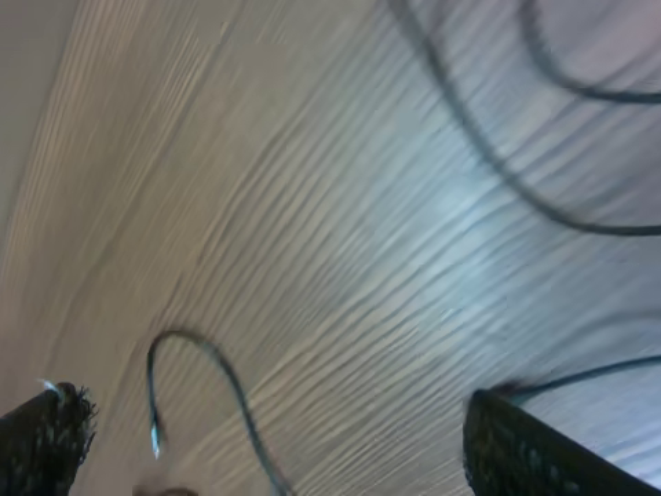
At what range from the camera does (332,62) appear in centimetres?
29.8

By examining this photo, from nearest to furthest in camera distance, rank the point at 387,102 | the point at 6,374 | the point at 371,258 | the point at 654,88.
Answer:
the point at 654,88 → the point at 387,102 → the point at 371,258 → the point at 6,374

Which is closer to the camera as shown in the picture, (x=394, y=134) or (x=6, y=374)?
(x=394, y=134)

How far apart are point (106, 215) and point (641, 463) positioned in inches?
17.96

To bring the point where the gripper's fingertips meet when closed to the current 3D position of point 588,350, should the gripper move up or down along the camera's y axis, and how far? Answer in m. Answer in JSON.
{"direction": "down", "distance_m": 0.023}

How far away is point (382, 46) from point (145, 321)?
13.05 inches

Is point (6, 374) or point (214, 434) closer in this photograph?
point (214, 434)

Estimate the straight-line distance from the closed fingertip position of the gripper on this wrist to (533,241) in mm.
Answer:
214

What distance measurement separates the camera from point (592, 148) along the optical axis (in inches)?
9.62

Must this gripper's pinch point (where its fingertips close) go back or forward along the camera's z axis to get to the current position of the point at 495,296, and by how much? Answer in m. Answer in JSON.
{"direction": "forward", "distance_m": 0.185}

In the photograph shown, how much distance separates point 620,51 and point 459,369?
0.195 meters

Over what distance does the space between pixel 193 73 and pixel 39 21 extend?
175 mm

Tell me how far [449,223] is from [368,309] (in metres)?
0.082

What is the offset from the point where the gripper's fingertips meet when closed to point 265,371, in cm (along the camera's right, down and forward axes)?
(-4.5, 6.9, 27.7)

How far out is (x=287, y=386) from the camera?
36.4cm

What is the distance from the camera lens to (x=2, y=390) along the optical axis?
61.4 cm

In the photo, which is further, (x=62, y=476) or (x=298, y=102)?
(x=298, y=102)

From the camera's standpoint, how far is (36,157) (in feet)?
1.541

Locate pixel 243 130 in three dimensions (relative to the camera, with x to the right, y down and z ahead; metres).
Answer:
(-0.068, -0.091, 0.339)

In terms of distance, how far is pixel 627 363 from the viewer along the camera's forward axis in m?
0.255

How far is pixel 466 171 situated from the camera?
27.4 centimetres

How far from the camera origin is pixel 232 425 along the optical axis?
40.1cm

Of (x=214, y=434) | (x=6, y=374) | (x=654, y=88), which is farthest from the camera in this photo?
(x=6, y=374)

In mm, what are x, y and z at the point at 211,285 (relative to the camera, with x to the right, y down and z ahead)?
(-105, 33, 383)

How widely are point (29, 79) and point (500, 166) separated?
44.3 centimetres

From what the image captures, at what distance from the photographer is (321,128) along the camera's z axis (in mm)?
310

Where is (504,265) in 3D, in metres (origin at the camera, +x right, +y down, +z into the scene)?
(0.101, 0.010, 0.274)
